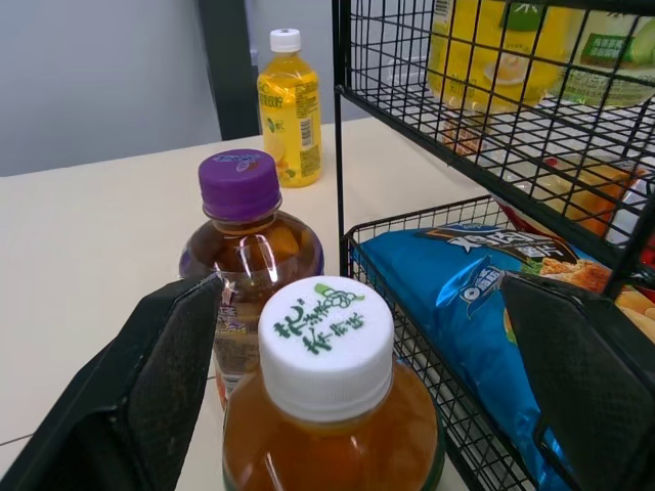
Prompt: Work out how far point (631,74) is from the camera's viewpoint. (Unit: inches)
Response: roughly 7.3 inches

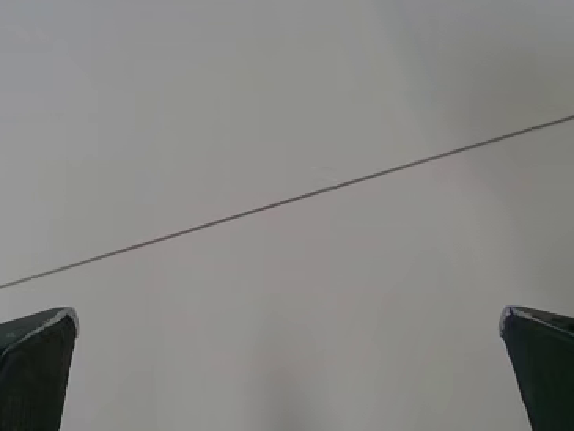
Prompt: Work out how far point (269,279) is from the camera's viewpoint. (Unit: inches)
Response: roughly 9.3 inches

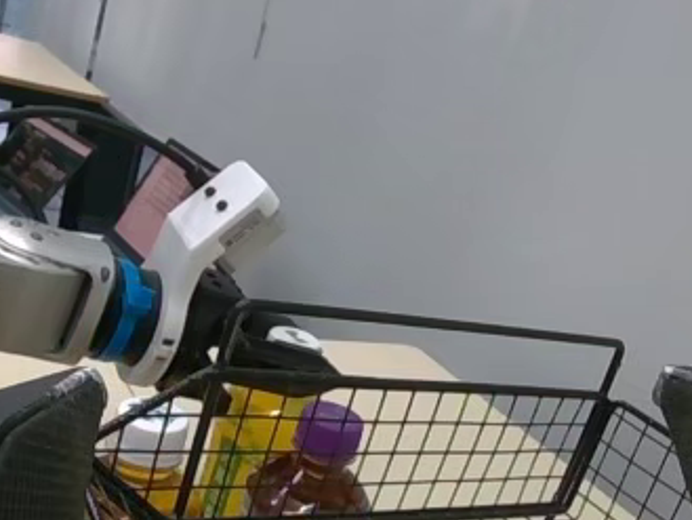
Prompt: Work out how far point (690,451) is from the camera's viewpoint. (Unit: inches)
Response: roughly 3.8 inches

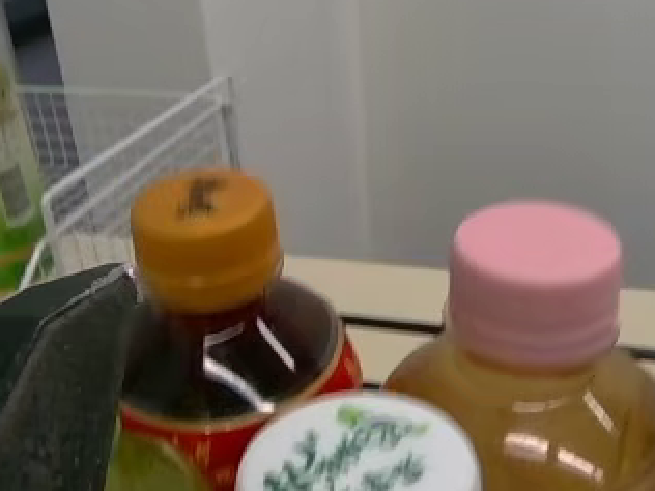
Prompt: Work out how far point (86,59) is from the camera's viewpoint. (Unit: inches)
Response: roughly 36.7 inches

